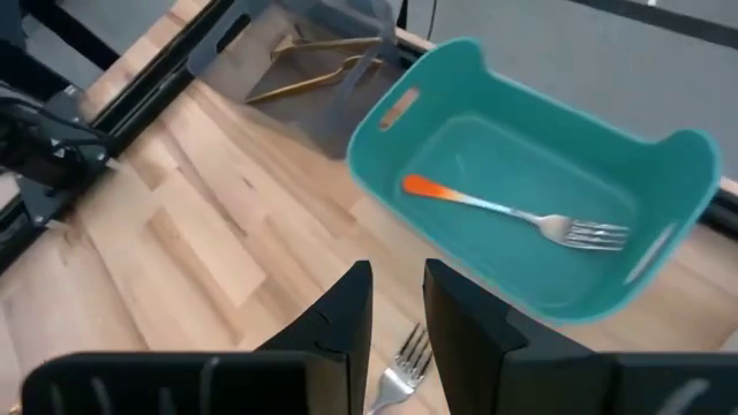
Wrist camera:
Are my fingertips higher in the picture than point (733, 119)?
No.
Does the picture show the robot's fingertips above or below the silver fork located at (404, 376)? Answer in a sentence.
In the picture, the robot's fingertips are above the silver fork located at (404, 376).
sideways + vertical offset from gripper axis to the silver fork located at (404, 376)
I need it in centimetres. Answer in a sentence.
Shift 1.8 cm right and 16.1 cm down.
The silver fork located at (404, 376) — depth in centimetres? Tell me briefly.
Roughly 28.2 cm.
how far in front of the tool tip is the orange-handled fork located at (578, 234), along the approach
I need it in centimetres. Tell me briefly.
Looks like 15.2 cm.
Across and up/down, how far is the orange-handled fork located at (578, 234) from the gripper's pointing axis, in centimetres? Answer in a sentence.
Go 14.4 cm right and 5.7 cm down.
